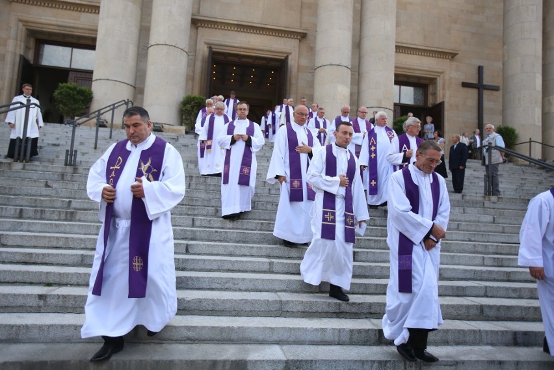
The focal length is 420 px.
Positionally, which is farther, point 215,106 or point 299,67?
point 299,67

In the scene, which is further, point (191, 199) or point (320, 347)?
point (191, 199)

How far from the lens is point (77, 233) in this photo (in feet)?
20.0

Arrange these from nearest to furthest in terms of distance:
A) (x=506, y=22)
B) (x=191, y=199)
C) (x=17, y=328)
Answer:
(x=17, y=328), (x=191, y=199), (x=506, y=22)

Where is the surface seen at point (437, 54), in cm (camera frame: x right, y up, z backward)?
(799, 648, -2073)

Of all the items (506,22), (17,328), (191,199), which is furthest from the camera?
(506,22)

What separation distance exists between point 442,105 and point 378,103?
550cm

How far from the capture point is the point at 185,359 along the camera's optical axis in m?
3.62

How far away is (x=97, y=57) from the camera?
1575cm

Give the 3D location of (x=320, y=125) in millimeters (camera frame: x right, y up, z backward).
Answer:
(1388, 1892, -13156)

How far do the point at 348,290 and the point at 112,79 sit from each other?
44.4 feet

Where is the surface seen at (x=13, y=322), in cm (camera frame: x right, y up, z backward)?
(-244, -128, -387)

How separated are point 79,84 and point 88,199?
1391cm

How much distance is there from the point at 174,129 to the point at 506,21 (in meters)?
15.7

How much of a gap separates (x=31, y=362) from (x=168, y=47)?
547 inches

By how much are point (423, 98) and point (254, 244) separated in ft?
60.8

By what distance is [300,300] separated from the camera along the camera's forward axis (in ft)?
15.5

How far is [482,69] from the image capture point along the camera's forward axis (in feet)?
67.9

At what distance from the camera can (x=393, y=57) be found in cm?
1658

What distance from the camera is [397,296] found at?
3988mm

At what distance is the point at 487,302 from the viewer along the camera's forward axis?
17.3 feet

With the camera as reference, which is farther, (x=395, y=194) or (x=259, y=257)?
(x=259, y=257)

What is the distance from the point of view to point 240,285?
5.07 meters
